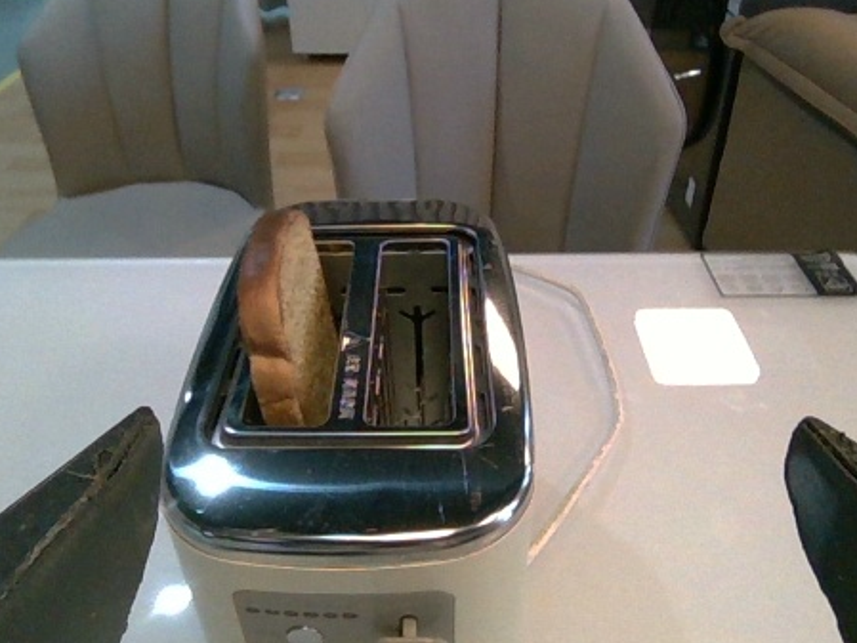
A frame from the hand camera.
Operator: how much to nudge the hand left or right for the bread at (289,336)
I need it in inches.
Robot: 2.4 in to the left.
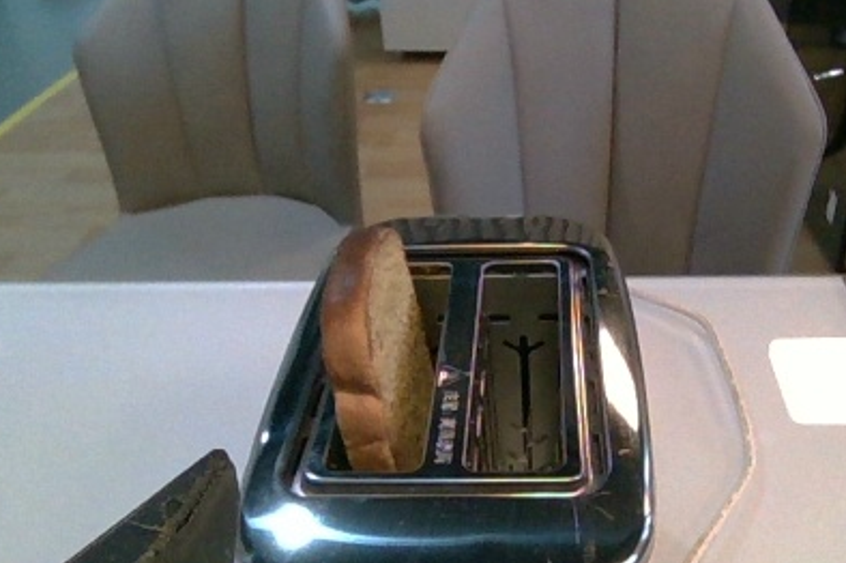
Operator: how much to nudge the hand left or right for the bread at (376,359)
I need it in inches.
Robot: 2.5 in to the left.
